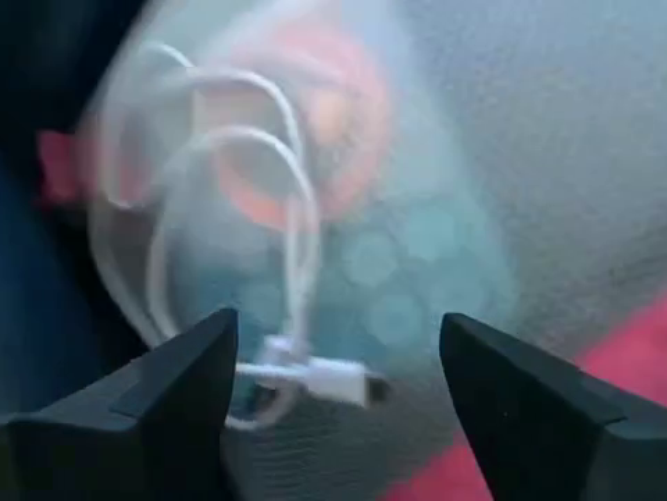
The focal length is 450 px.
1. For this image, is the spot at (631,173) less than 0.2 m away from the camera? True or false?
True.
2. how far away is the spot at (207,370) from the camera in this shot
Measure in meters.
0.077 m.
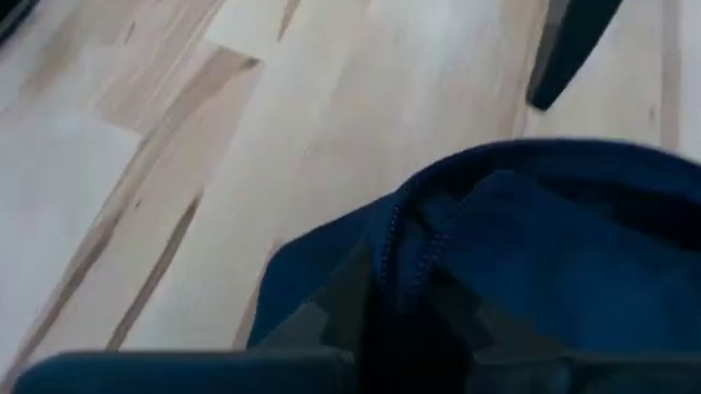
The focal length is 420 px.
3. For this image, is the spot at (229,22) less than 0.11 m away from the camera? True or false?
False.
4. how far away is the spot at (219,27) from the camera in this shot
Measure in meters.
0.265 m.
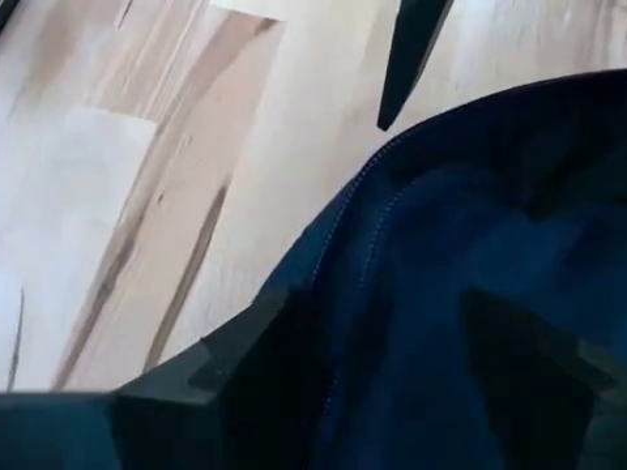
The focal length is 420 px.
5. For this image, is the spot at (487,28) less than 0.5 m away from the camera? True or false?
True.
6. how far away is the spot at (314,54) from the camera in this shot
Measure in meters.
0.220 m.
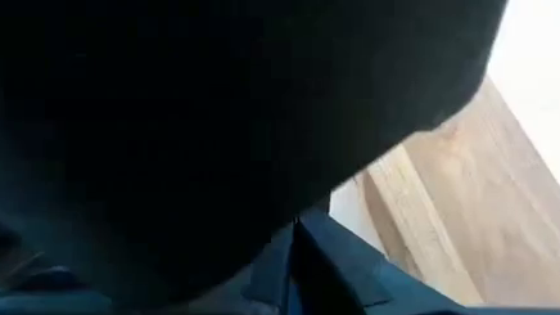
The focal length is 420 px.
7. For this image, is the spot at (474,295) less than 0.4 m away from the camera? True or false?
True.
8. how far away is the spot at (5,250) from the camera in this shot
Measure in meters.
0.081 m.
